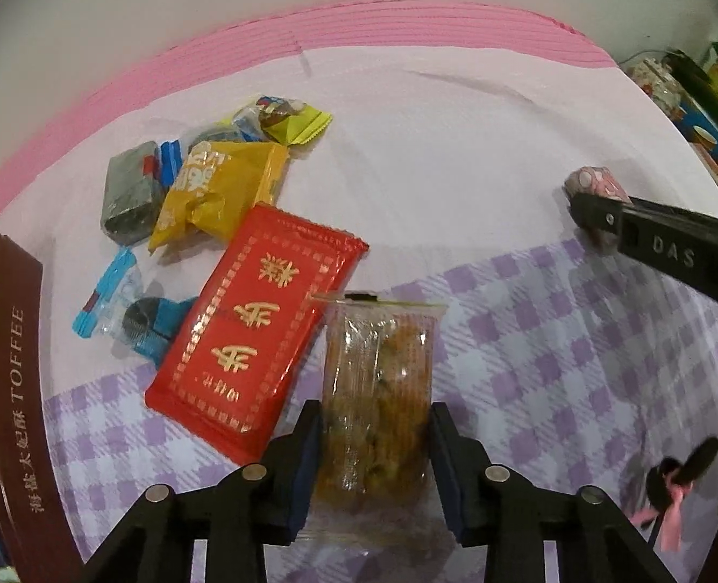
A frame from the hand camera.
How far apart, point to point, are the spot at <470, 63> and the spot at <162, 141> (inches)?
10.5
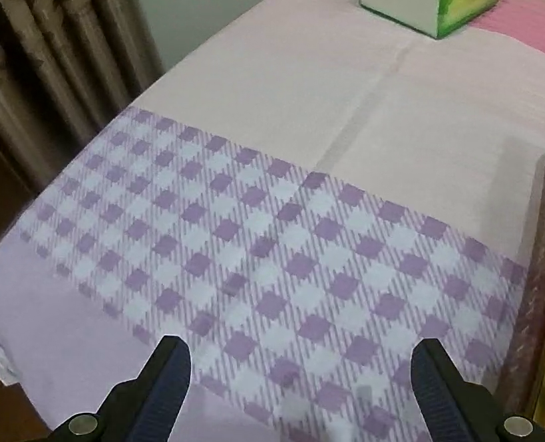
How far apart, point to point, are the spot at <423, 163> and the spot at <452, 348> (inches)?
4.6
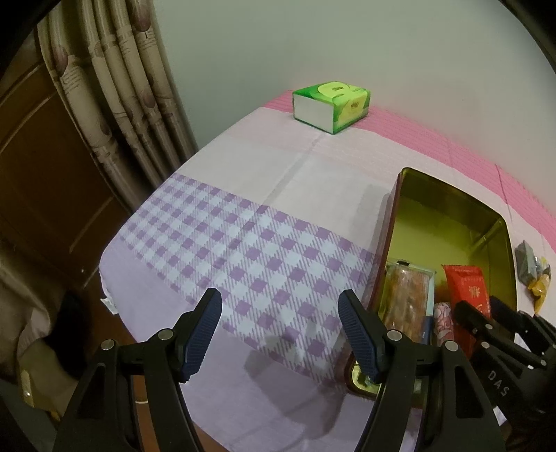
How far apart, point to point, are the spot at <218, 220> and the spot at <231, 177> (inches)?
3.0
